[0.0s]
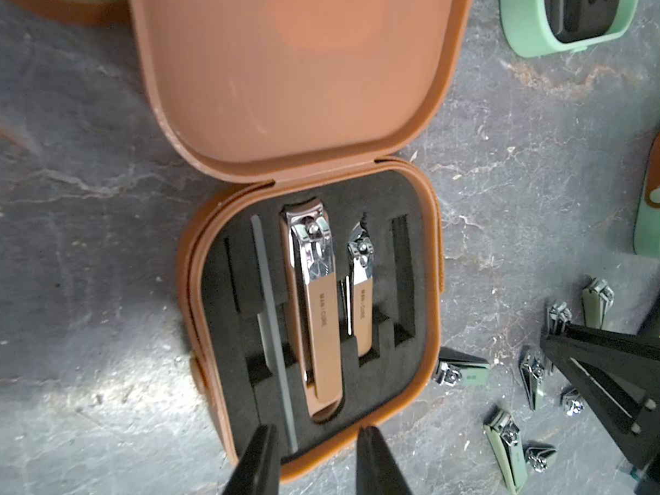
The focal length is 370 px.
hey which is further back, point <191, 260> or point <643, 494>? point <643, 494>
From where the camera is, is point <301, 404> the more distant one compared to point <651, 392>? Nope
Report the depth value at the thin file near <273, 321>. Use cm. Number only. 13.0
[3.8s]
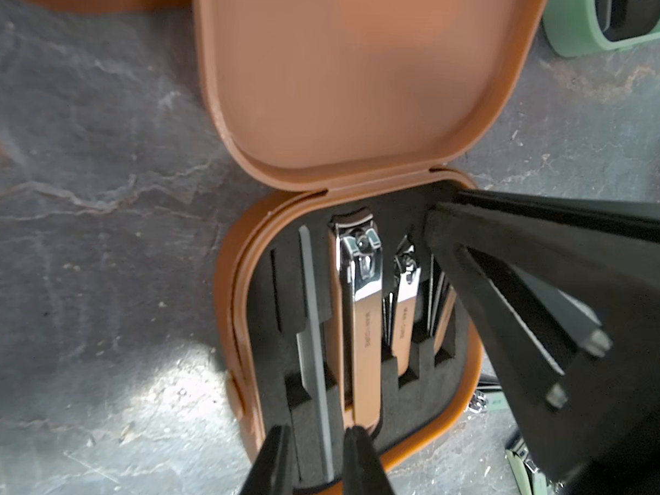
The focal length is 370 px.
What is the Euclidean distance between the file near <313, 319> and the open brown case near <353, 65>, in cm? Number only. 7.1
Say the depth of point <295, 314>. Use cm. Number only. 11.2
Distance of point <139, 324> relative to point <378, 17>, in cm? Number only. 10.3
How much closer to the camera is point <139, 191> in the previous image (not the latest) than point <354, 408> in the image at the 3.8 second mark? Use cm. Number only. 2.2
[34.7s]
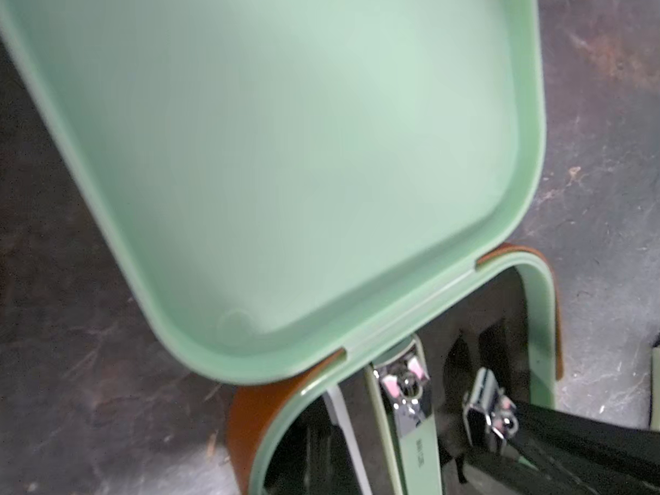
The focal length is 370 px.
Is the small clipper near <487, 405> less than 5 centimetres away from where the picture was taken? Nope
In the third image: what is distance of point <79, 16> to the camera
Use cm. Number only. 6.0
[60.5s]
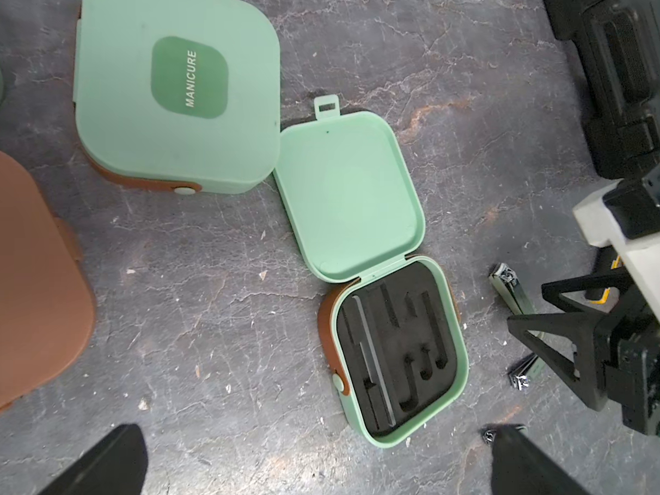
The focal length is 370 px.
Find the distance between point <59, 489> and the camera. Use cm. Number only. 6.9
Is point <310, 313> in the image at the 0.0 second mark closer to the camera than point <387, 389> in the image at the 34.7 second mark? Nope
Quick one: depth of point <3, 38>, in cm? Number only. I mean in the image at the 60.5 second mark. 17.9
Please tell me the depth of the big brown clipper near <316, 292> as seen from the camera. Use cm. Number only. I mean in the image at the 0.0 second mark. 13.4
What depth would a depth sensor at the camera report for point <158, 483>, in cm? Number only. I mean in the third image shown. 9.0
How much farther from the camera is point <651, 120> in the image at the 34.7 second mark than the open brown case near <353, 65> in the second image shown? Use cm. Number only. 6.4
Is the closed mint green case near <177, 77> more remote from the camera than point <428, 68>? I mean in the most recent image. Nope
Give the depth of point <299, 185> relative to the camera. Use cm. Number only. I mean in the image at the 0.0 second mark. 12.1
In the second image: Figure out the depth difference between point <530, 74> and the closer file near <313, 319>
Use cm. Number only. 6.1
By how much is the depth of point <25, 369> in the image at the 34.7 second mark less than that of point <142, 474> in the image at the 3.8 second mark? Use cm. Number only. 4.1
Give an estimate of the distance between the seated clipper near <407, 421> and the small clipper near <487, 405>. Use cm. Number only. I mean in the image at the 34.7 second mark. 2.5
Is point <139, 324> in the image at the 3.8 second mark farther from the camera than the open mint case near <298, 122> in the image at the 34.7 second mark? Yep
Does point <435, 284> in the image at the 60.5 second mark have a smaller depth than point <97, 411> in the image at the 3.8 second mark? Nope
